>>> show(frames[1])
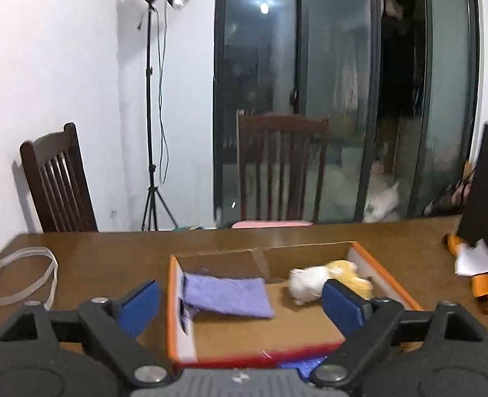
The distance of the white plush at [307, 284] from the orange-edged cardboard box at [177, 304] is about 204 mm.
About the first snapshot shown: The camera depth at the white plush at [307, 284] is 465 mm.
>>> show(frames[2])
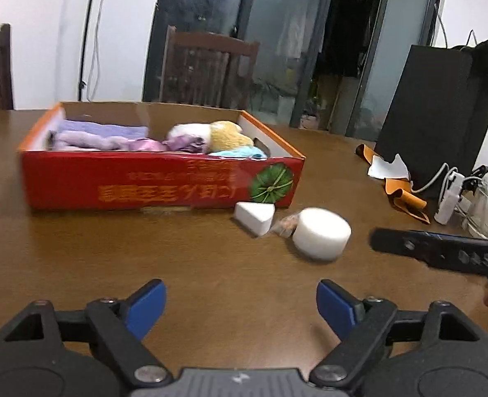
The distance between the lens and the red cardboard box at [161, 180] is 315 mm.
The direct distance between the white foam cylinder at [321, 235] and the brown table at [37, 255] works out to 277 mm.
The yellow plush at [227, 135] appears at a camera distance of 456 mm.
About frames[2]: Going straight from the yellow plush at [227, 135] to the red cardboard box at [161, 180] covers 171 mm.
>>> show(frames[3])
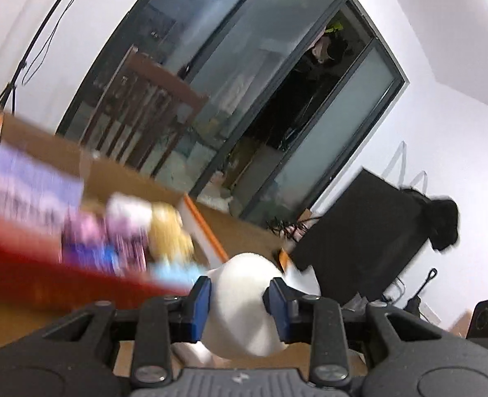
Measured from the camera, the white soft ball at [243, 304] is 142 mm away.
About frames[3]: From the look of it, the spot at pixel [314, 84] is 2712 mm from the camera.
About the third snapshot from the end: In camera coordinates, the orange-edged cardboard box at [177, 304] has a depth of 391 mm.
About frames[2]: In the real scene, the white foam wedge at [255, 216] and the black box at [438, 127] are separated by 479 mm, point to point.
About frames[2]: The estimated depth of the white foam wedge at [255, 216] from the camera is 332 mm.
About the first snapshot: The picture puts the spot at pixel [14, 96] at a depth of 633 mm.
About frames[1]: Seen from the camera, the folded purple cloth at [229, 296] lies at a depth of 455 mm.
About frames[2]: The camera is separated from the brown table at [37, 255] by 229 mm.
